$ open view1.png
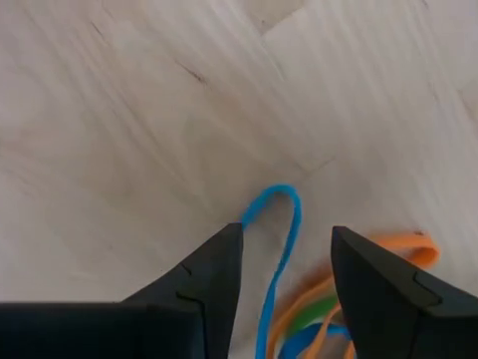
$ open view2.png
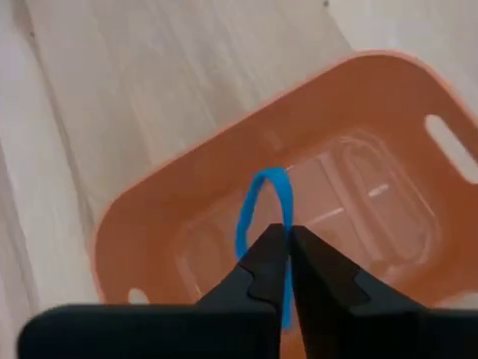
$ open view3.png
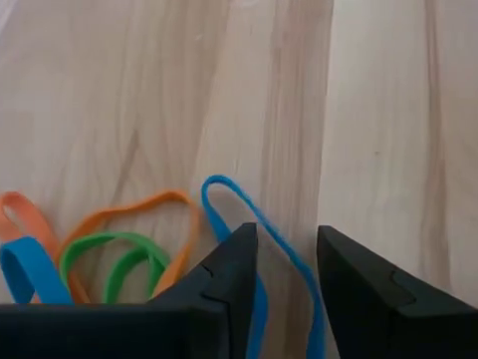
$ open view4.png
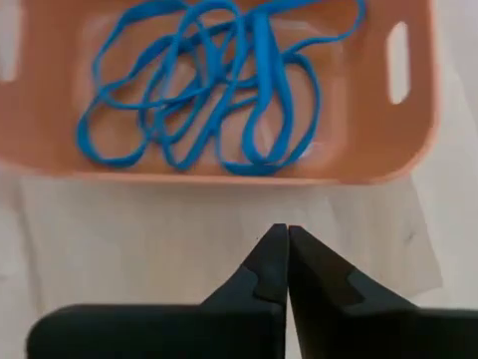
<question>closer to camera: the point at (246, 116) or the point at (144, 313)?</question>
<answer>The point at (144, 313), by the look of it.</answer>
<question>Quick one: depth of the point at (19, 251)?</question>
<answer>Maybe 0.150 metres.</answer>
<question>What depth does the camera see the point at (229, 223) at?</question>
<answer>Estimated at 0.157 metres.</answer>
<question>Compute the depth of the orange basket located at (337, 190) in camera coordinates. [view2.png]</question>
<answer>Approximately 0.170 metres.</answer>
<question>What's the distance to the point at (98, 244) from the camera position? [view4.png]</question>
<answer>Approximately 0.152 metres.</answer>
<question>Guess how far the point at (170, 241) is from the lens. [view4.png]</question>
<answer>Somewhere near 0.154 metres.</answer>
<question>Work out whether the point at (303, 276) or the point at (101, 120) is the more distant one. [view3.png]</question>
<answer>The point at (101, 120), it's more distant.</answer>
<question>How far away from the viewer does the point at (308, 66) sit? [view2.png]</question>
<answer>About 0.194 metres from the camera.</answer>
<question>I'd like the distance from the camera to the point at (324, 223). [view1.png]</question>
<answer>The camera is 0.114 metres from the point at (324, 223).</answer>
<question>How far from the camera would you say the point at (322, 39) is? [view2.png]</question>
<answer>About 0.196 metres.</answer>
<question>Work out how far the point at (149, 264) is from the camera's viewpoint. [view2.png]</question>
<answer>Roughly 0.160 metres.</answer>
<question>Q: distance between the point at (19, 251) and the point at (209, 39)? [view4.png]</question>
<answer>roughly 0.132 metres</answer>
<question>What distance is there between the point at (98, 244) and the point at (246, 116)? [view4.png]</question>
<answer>approx 0.092 metres</answer>
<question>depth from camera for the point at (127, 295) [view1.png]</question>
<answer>Depth: 0.120 metres.</answer>
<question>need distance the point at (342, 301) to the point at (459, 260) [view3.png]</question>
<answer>Somewhere around 0.052 metres.</answer>
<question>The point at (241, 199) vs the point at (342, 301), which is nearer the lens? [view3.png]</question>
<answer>the point at (342, 301)</answer>
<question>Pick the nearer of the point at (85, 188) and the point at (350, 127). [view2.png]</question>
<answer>The point at (350, 127) sits closer.</answer>
